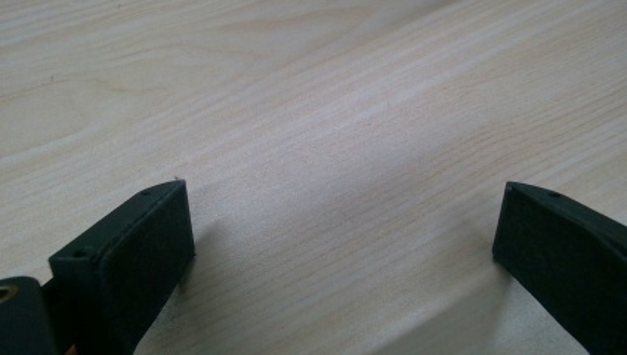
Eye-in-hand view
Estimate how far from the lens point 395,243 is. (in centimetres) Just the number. 10.1
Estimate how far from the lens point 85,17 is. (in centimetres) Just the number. 14.7
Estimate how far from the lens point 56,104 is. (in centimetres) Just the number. 12.5
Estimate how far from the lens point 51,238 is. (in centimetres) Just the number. 10.2
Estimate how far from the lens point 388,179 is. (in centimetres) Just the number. 11.1
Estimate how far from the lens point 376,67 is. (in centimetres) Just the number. 13.2
